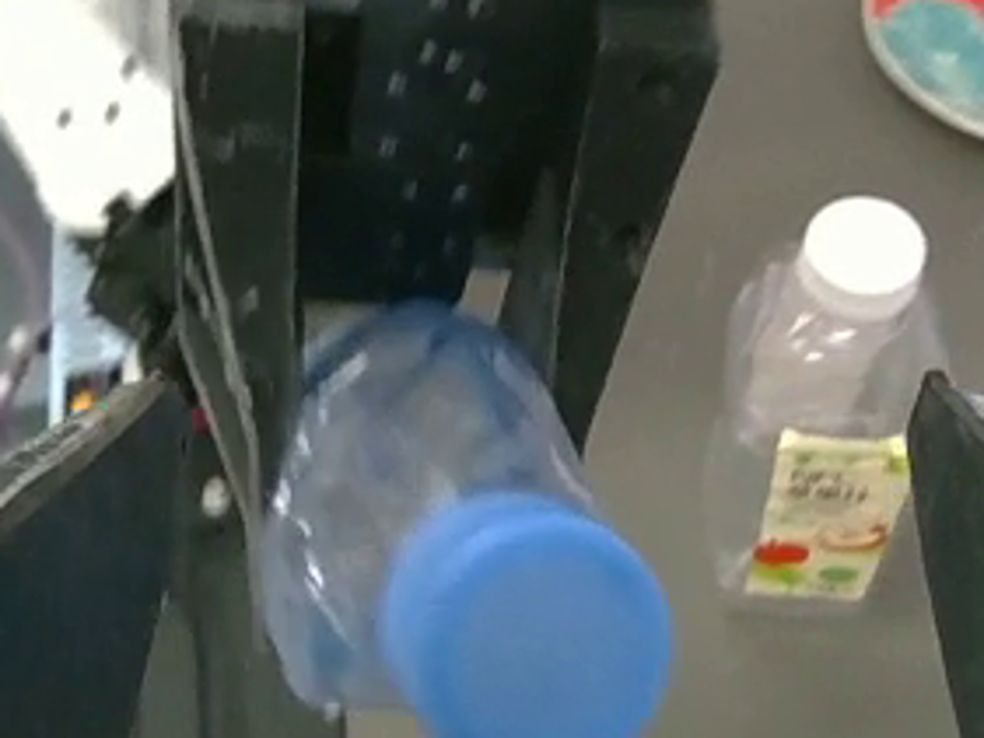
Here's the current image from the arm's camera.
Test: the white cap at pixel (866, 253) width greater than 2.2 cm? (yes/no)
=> yes
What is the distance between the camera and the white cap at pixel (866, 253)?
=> Around 45.5 cm.
